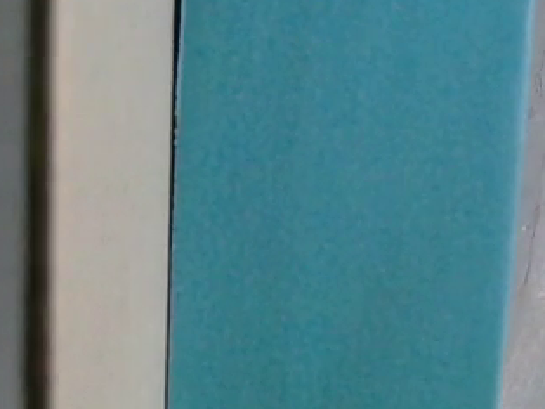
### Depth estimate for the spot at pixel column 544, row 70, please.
0.184 metres

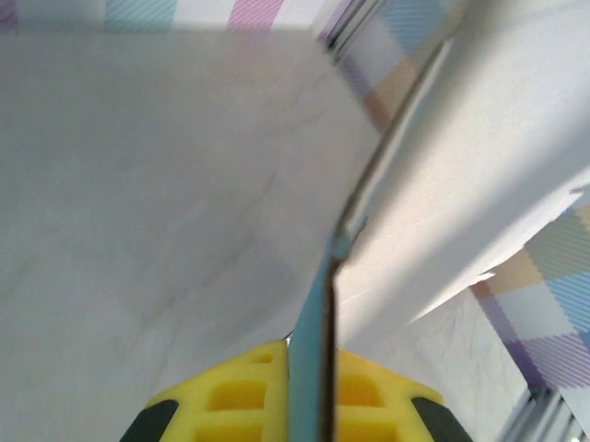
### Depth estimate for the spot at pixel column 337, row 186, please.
0.529 metres

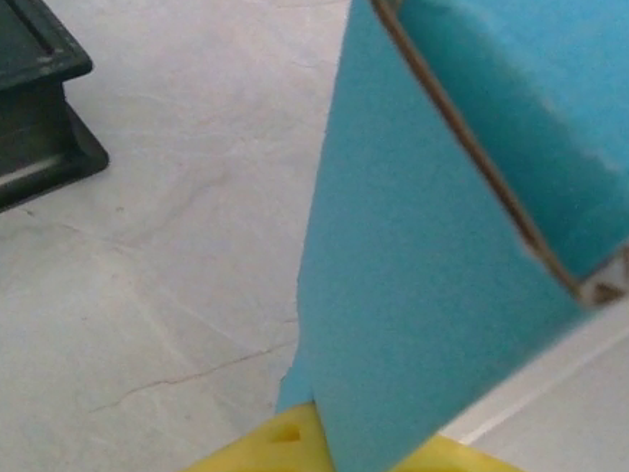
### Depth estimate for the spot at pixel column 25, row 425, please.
0.138 metres

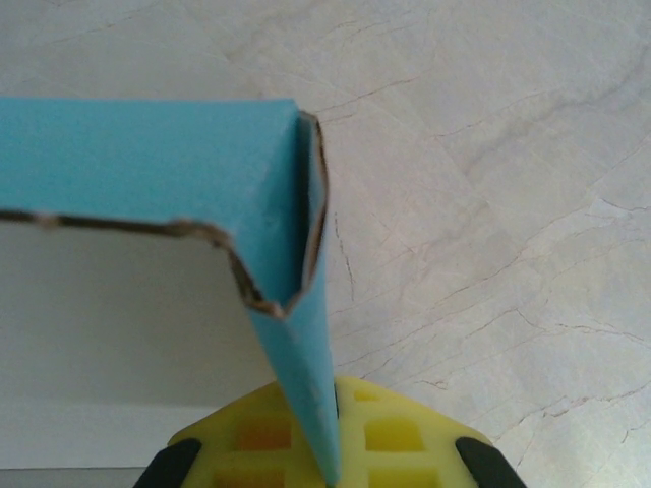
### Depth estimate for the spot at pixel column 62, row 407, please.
0.162 metres

